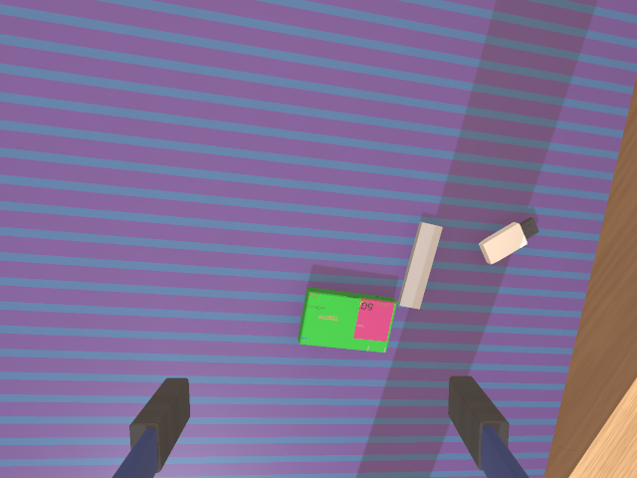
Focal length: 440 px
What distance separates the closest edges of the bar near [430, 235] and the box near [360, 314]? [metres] 0.005 metres
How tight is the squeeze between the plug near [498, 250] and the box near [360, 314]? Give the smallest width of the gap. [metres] 0.074 metres
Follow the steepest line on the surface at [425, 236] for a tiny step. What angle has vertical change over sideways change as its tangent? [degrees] 0°
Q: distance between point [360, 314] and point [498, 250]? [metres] 0.109 metres
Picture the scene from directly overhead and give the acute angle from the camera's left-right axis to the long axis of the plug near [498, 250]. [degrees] 28°
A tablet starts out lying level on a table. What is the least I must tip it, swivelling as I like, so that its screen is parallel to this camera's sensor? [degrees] 15°
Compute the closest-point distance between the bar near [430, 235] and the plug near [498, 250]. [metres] 0.032 metres
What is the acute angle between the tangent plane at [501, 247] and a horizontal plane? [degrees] 0°
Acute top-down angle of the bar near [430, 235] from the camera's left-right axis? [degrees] 76°
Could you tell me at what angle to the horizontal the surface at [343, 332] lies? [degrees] 0°
